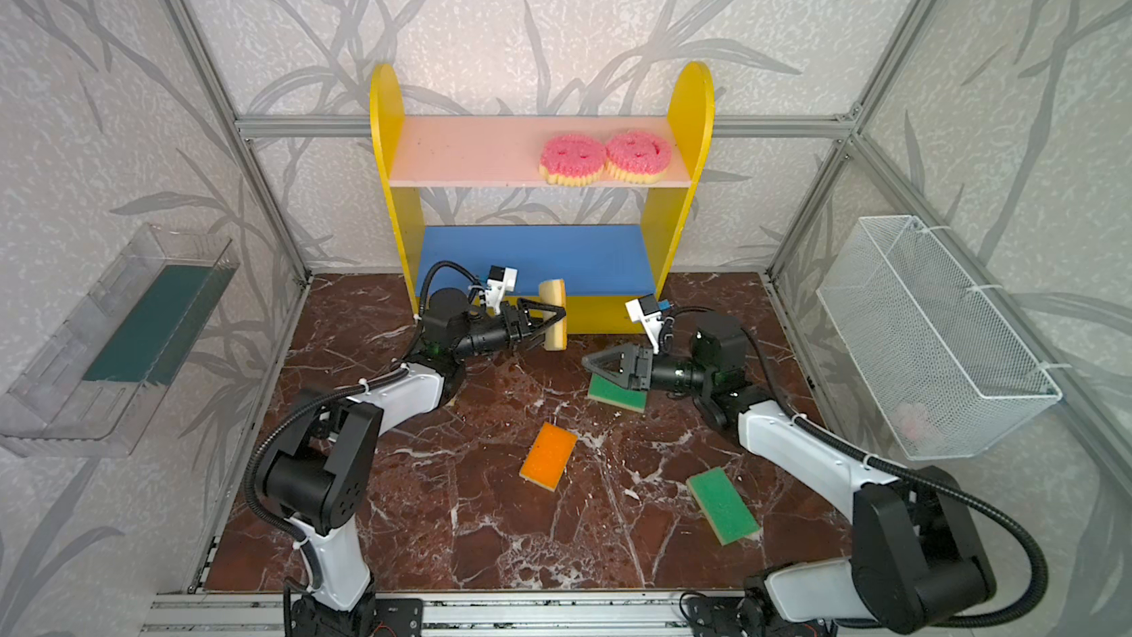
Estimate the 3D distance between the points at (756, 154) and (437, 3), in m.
0.695
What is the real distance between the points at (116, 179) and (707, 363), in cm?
87.4
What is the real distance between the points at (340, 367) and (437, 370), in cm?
43.9
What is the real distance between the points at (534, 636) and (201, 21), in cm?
112.3
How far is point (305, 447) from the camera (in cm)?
52.7
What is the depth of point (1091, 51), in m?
0.598
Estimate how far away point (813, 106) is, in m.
0.958
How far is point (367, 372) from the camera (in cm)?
105.3
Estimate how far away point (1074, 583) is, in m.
0.613
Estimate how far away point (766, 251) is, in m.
1.235
